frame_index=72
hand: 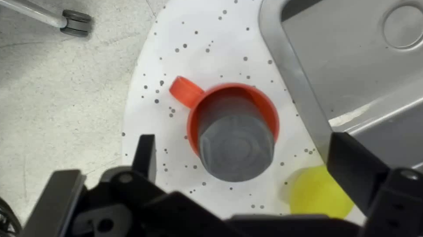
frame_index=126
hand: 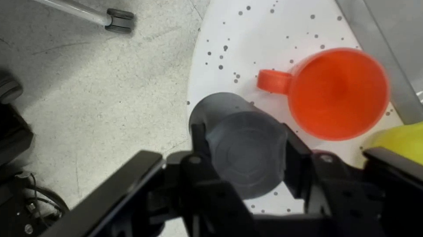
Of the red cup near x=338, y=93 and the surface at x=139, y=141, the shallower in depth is the red cup near x=338, y=93.
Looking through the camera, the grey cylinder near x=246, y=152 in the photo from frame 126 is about 6.0 inches away.
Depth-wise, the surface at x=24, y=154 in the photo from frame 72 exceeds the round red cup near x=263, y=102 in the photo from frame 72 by 24.4 inches.
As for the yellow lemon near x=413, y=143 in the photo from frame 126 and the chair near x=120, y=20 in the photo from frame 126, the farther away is the chair.
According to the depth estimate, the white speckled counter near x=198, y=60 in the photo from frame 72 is 9.1 inches from the camera.
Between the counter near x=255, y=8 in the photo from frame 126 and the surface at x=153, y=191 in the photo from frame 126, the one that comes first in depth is the surface at x=153, y=191 in the photo from frame 126.
